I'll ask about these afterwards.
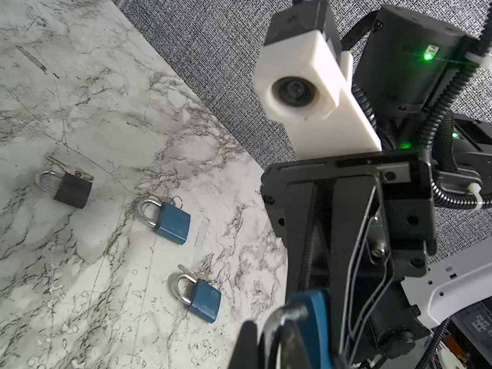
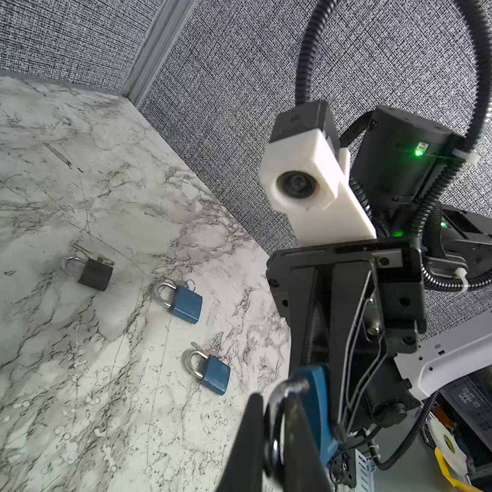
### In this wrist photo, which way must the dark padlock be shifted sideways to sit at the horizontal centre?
right

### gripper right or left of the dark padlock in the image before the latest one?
right

